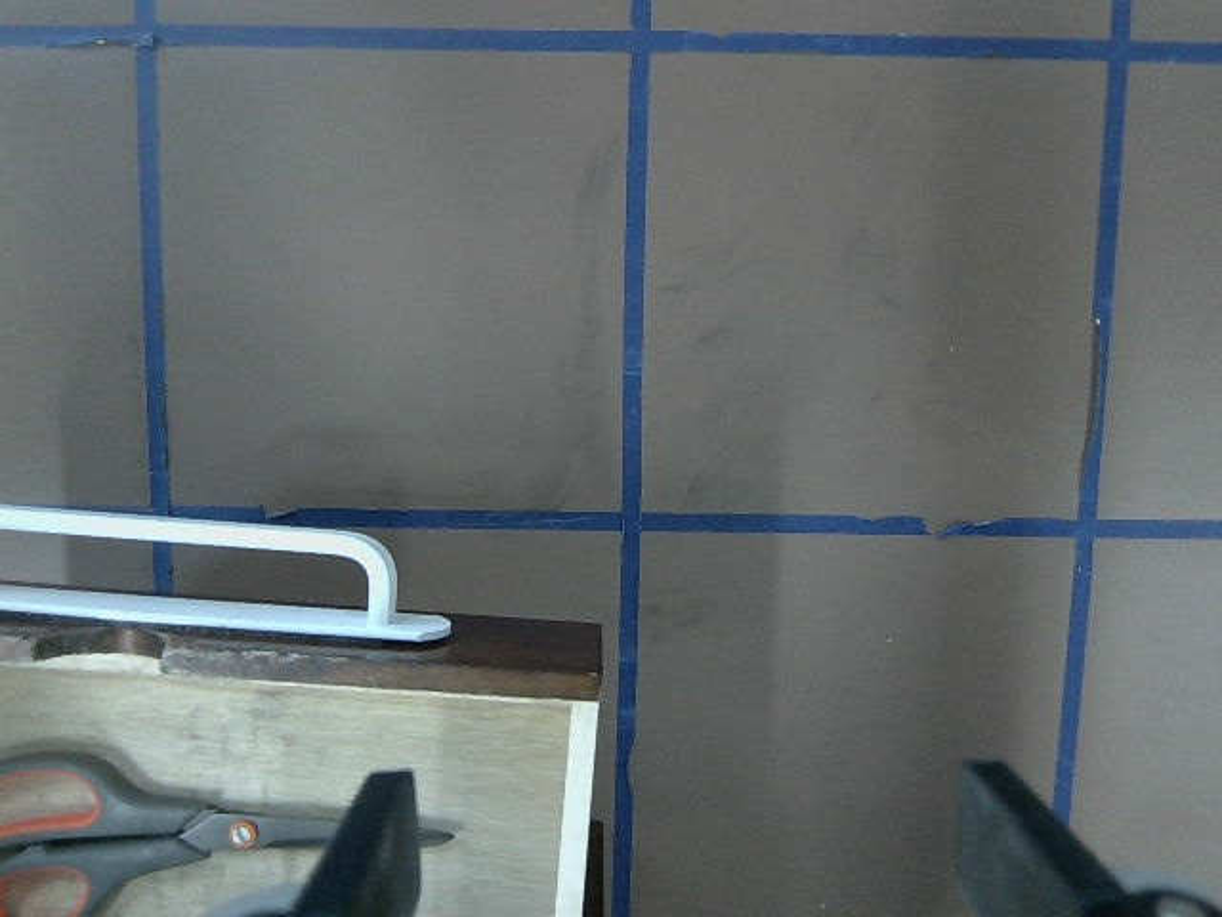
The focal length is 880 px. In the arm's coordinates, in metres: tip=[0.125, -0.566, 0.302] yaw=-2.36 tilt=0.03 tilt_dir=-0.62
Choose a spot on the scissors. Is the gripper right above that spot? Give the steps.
Scissors: at (117, 833)
Where the gripper would land: (643, 534)
Offset right in the picture ≈ -0.208 m
Offset up in the picture ≈ -0.094 m
Picture right, in the arm's axes = (cos(yaw), sin(yaw)) = (cos(-2.36), sin(-2.36)) = (-0.710, -0.704)
Picture up, in the arm's axes = (-sin(yaw), cos(yaw)) = (0.704, -0.710)
Move = offset right * picture right + offset up * picture up = -0.208 * (-0.710, -0.704) + (-0.094) * (0.704, -0.710) = (0.082, 0.213) m
Goal = tip + move = (0.125, -0.566) + (0.082, 0.213) = (0.207, -0.353) m
Distance to move = sqrt(0.082^2 + 0.213^2) = 0.228 m
Lined up (within 0.02 m)? 0.228 >= 0.02, so no
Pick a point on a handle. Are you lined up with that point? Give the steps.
Handle: at (230, 533)
Where the gripper would land: (643, 534)
Offset right in the picture ≈ -0.146 m
Offset up in the picture ≈ 0.026 m
Picture right, in the arm's axes = (cos(yaw), sin(yaw)) = (cos(-2.36), sin(-2.36)) = (-0.710, -0.704)
Picture up, in the arm's axes = (-sin(yaw), cos(yaw)) = (0.704, -0.710)
Move = offset right * picture right + offset up * picture up = -0.146 * (-0.710, -0.704) + 0.026 * (0.704, -0.710) = (0.122, 0.084) m
Goal = tip + move = (0.125, -0.566) + (0.122, 0.084) = (0.247, -0.482) m
Distance to move = sqrt(0.122^2 + 0.084^2) = 0.148 m
Lined up (within 0.02 m)? 0.148 >= 0.02, so no
